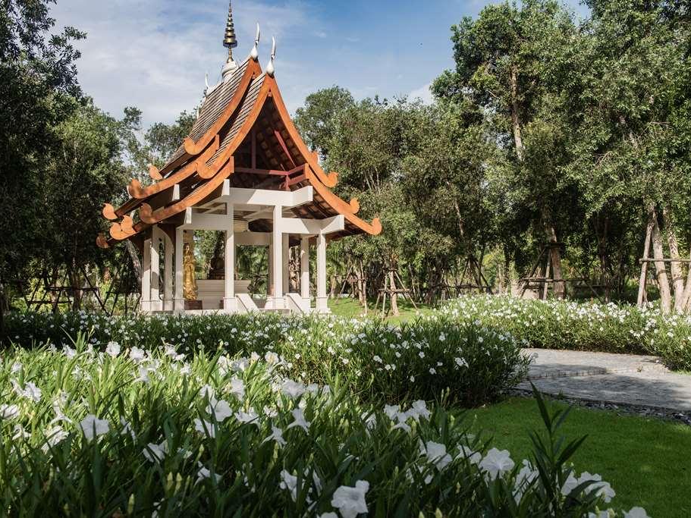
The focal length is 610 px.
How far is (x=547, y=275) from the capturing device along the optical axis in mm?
26669

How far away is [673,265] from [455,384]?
527 inches

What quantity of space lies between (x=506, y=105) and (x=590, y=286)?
29.9 feet

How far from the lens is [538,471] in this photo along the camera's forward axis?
6.23ft

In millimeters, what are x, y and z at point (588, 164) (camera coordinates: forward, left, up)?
(16950, -6765, 2635)

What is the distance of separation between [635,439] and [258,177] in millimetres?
15141

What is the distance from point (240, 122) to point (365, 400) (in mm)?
11741

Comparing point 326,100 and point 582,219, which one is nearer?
point 582,219

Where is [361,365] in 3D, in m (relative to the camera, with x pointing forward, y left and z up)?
(6.60, -0.17, -1.15)

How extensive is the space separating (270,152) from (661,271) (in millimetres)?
11437

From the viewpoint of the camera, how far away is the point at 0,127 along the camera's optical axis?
13.3 m

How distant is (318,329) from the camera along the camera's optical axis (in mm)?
7706

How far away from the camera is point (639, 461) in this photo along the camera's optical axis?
477 centimetres

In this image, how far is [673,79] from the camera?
1532 centimetres

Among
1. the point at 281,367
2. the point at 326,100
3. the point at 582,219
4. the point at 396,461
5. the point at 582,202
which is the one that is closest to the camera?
the point at 396,461

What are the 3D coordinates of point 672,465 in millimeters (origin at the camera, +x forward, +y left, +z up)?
(4669, -2505, -1580)

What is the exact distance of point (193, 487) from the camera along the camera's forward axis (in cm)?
168

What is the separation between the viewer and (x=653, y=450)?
507 centimetres

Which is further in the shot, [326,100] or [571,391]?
[326,100]

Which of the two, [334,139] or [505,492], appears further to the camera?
[334,139]

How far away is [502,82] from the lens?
87.1 ft

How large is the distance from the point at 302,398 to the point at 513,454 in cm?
260

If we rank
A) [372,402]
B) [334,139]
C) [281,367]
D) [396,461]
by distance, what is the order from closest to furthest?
[396,461] → [372,402] → [281,367] → [334,139]
